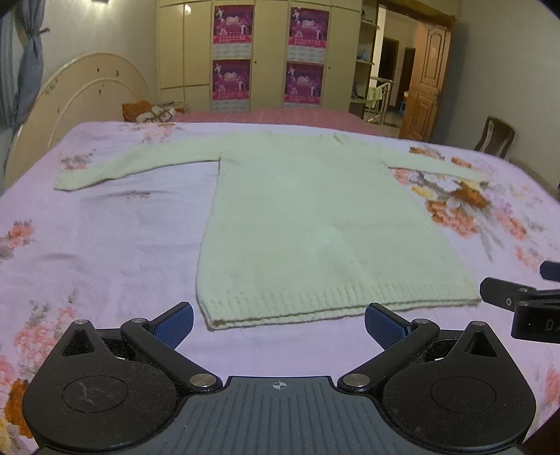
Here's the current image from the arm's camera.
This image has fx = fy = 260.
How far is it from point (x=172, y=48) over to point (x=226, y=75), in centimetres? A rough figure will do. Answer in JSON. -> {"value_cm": 68}
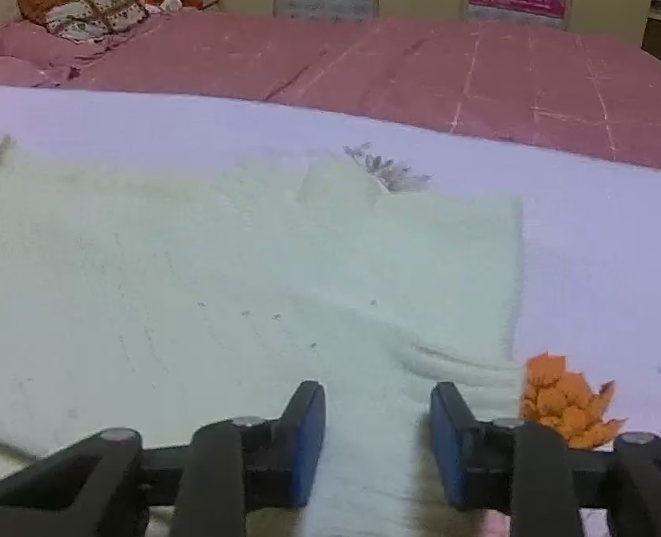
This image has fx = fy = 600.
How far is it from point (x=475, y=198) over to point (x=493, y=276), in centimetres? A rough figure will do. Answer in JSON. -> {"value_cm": 6}
